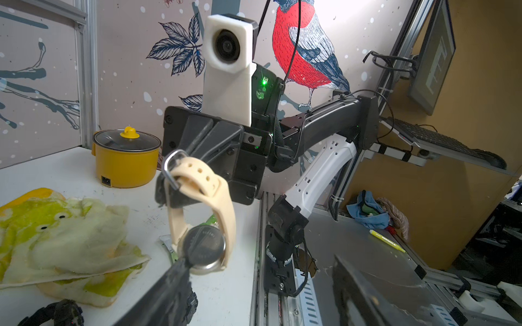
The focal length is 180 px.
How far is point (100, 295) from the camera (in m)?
0.303
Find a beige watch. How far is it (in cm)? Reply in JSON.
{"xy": [191, 177], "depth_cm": 9.2}
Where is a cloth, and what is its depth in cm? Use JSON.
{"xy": [372, 221], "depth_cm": 72.7}
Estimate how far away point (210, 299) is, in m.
0.349
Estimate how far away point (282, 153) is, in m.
0.282
